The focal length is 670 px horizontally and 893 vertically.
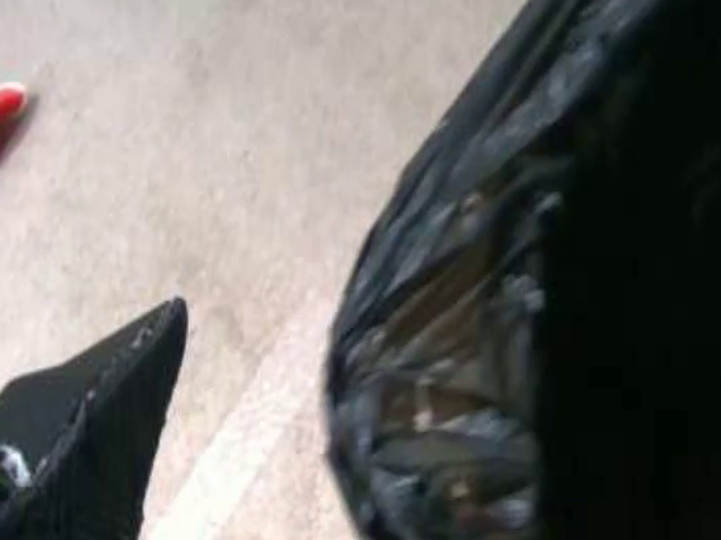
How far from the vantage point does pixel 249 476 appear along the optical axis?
0.407 meters

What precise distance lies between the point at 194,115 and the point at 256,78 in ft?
0.206

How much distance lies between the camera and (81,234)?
610 millimetres

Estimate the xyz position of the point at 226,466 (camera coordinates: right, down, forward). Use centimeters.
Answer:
(-8.3, 9.3, 41.7)

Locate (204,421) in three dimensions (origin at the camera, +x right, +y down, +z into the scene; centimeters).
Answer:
(-10.2, 7.6, 44.1)

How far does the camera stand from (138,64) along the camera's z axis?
2.230 feet

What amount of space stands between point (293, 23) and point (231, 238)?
6.56 inches

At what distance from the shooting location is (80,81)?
0.714 meters

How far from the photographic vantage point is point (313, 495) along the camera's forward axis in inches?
15.14

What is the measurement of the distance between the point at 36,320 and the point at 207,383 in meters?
0.223

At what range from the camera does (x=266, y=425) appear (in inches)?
16.47

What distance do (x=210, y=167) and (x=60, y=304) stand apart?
6.22 inches

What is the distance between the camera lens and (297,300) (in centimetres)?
45.4

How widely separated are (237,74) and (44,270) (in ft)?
0.716

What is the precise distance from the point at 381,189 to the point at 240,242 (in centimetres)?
11.7

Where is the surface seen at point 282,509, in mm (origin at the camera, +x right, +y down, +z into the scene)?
(-45, 106, 388)

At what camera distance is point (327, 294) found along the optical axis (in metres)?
0.447

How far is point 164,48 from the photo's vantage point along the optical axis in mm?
671
